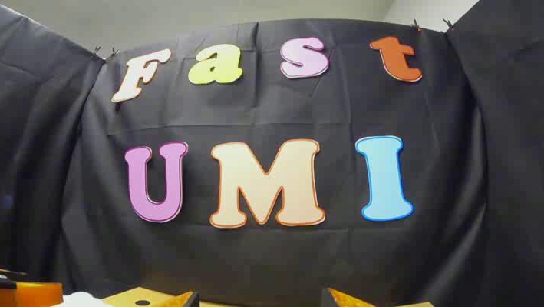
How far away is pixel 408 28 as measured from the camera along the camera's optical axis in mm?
1050

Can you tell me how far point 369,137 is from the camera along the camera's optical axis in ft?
2.71

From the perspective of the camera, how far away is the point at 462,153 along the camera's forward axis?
0.77m

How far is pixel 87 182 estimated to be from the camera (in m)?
0.91

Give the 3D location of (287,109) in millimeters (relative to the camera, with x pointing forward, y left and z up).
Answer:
(908, -58, 186)

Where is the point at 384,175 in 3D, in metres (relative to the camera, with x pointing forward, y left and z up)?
(0.766, -0.379, -0.071)

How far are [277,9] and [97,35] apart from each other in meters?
1.66

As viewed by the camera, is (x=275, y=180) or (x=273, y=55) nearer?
(x=275, y=180)

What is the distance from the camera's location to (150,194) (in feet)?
2.74

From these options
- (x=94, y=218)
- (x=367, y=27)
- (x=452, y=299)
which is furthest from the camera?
(x=367, y=27)

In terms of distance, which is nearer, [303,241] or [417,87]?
[303,241]

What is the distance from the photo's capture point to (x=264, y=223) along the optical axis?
0.75 meters

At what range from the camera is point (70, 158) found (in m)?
0.96

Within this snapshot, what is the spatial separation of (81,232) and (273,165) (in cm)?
94.6

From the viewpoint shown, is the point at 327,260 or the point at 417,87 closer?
the point at 327,260

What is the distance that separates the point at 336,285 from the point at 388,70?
38.68 inches

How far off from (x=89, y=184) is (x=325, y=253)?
3.460ft

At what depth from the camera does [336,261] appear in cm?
68.9

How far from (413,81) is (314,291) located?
1029mm

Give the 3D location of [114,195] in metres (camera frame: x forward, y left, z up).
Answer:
(0.858, 0.649, -0.176)

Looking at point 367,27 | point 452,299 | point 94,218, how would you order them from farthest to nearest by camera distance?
point 367,27 > point 94,218 > point 452,299

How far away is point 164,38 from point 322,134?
45.28 inches

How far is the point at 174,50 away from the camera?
113.5cm
